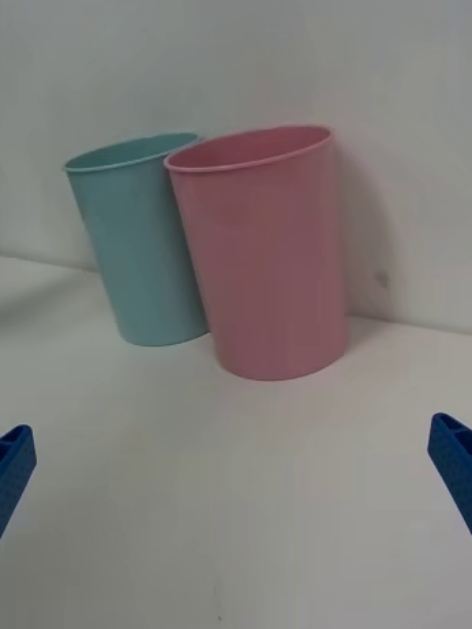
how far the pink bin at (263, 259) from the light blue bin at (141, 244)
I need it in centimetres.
My estimate is 16.7 centimetres.
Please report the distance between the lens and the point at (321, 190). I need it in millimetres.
I'd estimate 472 millimetres.
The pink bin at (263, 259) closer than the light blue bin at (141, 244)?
yes
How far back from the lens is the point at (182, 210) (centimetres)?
Somewhere near 51.1 centimetres.
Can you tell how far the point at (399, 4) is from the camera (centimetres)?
That's 45.0 centimetres.
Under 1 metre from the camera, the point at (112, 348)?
yes
